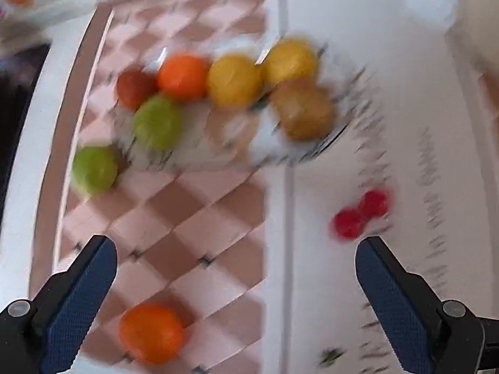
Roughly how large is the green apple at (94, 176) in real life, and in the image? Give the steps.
True span ≈ 5.6 cm
Endpoints: (94, 145), (94, 195)
Span in pixels = 195 - 145 = 50 px
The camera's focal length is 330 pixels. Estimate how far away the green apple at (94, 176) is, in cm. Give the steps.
Depth = focal length * true span / span in pixels = 330 * 5.6 / 50 = 37.0 cm
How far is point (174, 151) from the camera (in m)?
0.37
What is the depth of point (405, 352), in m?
0.07
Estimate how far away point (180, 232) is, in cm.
34.3
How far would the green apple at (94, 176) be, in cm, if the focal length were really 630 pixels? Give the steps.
Depth = focal length * true span / span in pixels = 630 * 5.6 / 50 = 70.6 cm
